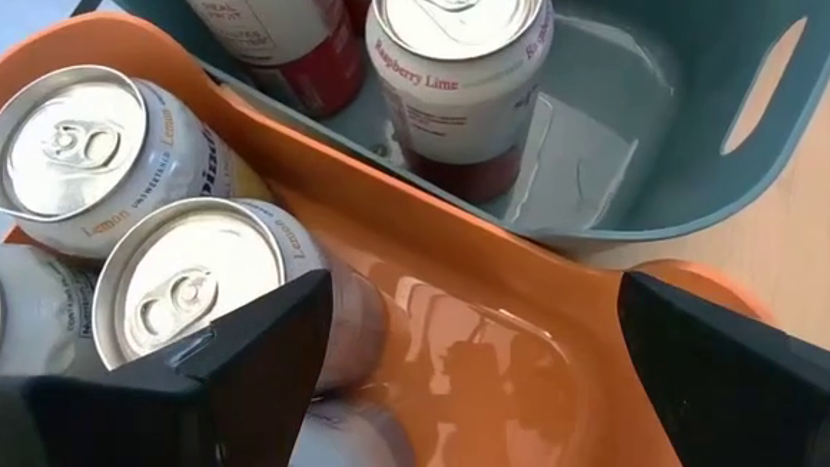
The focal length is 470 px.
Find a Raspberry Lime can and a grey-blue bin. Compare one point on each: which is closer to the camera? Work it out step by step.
Raspberry Lime can: pixel (460, 66), depth ≈ 14.2 cm
Grey-blue bin: pixel (701, 123), depth ≈ 20.8 cm
Depths: 14.2 < 20.8
Closer: Raspberry Lime can
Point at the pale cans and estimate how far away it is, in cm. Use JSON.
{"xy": [192, 288], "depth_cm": 12.1}
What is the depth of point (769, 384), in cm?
6.4
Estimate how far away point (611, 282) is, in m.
0.151
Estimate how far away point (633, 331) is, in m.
0.098
